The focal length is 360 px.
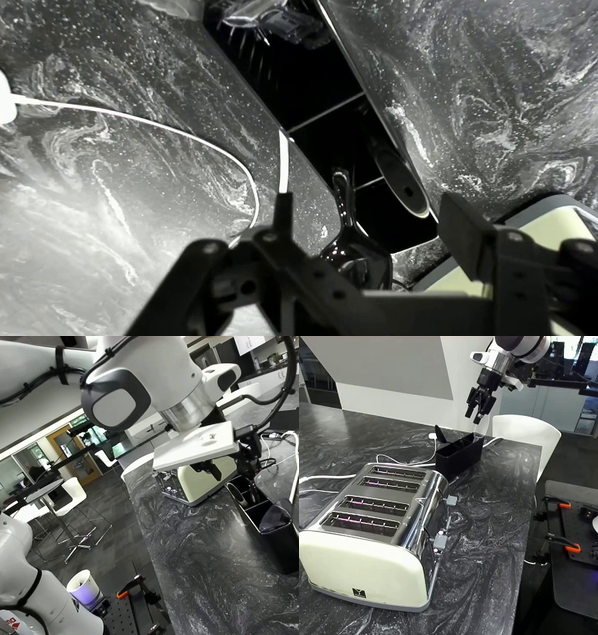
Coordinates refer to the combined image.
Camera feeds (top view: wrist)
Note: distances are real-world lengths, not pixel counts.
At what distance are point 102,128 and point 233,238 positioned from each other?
8.50 inches

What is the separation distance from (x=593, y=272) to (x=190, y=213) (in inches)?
16.92

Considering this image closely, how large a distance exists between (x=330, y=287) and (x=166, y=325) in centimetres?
3.9

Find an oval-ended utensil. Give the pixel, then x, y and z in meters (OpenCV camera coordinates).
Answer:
(399, 178), at (0.072, 0.008, 0.261)

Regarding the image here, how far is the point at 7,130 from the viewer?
387 mm

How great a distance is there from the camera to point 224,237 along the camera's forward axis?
50.0cm

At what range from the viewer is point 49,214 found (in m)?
0.472

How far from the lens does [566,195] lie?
42.4 centimetres

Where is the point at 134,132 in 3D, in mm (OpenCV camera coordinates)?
(-175, -37, 386)

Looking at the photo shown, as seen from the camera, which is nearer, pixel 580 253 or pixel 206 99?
pixel 580 253

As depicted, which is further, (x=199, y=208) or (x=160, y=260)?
(x=160, y=260)

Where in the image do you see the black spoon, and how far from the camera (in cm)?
[353, 248], 28.3 cm

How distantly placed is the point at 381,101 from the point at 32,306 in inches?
26.81

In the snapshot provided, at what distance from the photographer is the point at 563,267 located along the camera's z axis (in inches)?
4.46

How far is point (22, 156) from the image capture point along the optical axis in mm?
410

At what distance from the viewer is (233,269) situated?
11.2 cm

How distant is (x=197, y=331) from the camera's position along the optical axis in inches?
3.42

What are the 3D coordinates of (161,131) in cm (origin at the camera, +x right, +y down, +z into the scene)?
(-14.6, -3.8, 38.4)

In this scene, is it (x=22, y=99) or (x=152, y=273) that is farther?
(x=152, y=273)
